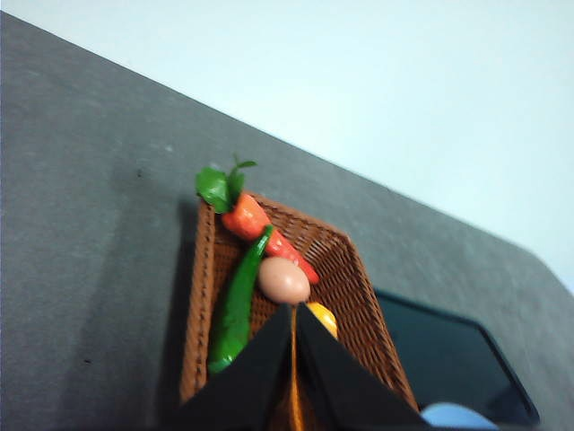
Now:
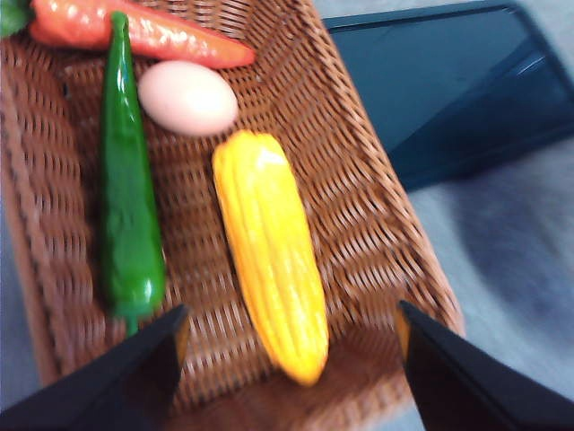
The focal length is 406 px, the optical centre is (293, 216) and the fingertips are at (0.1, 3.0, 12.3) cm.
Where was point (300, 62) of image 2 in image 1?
[348, 290]
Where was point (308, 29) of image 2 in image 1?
[358, 273]
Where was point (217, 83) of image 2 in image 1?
[303, 277]
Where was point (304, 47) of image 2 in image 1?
[353, 282]
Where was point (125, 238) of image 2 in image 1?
[235, 327]
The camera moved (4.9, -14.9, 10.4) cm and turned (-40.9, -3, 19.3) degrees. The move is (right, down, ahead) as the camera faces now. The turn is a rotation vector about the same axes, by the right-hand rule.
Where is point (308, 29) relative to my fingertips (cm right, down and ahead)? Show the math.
Match in image 1: (358, 273)
Lens distortion: small
Without the rotation = (358, 273) rotated by (40.9, 3, -19.3) degrees = (357, -79)
Disparity in y = -79 - 29 = -108 px
Pixels from centre = -79 - 216 = -295 px
Depth = (focal length × move down - pixels from centre × move ahead) / disparity = (406 × (-14.9) - (-295) × 10.4) / (-108) = (-6049.4 - (-3068)) / (-108) = -2981.4 / (-108) = 27.6 cm
Right of the camera = (x - centre x) × depth / focal length = (308 - 293) × 27.6 / 406 = 1.0 cm
Down from the camera = (y - centre y) × depth / focal length = (29 - 216) × 27.6 / 406 = -12.7 cm
Offset = (right, down, depth) - fingertips = (1.0, -12.7, 27.6) - (0.1, 3.0, 12.3) = (0.9, -15.7, 15.3) cm
Between the fingers? no
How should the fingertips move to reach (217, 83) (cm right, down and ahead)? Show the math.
Match in image 1: (303, 277)
Lens distortion: small
Without the rotation = (303, 277) rotated by (40.9, 3, -19.3) degrees = (295, -48)
Disparity in y = -48 - 83 = -131 px
Pixels from centre = -48 - 216 = -264 px
Depth = (focal length × move down - pixels from centre × move ahead) / disparity = (406 × (-14.9) - (-264) × 10.4) / (-131) = (-6049.4 - (-2745.6)) / (-131) = -3303.8 / (-131) = 25.2 cm
Right of the camera = (x - centre x) × depth / focal length = (217 - 293) × 25.2 / 406 = -4.7 cm
Down from the camera = (y - centre y) × depth / focal length = (83 - 216) × 25.2 / 406 = -8.3 cm
Offset = (right, down, depth) - fingertips = (-4.7, -8.3, 25.2) - (0.1, 3.0, 12.3) = (-4.8, -11.3, 12.9) cm
Between the fingers? no
